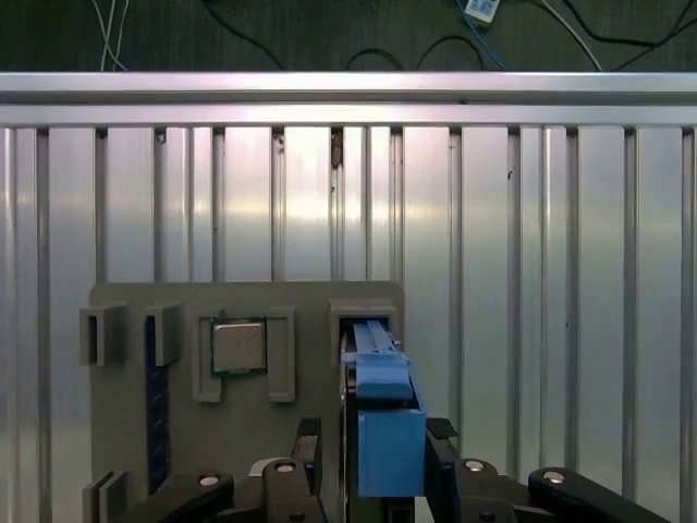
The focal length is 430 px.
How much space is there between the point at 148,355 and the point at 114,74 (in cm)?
19.0

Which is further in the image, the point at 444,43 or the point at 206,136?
the point at 444,43

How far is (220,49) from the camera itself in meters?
1.144

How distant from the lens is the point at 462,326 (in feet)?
0.962

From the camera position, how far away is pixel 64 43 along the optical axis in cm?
114.7

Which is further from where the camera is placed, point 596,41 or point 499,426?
point 596,41

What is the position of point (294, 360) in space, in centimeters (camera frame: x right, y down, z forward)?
(-3.3, 6.0, 27.8)

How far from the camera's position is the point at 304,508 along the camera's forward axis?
0.092m

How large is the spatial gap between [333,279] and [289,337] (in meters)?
0.049

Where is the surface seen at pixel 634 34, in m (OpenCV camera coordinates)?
(0.783, -0.630, 1.160)

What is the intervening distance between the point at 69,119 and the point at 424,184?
0.245 m

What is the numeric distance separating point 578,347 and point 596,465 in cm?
8.3

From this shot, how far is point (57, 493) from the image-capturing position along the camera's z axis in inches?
11.49

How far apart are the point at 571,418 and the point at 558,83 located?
230 mm

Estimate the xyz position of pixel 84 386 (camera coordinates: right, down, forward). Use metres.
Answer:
(-0.178, 0.081, 0.291)

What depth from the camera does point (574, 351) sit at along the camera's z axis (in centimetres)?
29.5

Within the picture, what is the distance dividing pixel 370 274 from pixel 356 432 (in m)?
0.167

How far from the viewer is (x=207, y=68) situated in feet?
3.761

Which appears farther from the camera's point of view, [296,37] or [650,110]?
[296,37]

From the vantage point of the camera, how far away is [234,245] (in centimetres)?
29.1

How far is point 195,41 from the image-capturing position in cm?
114.4
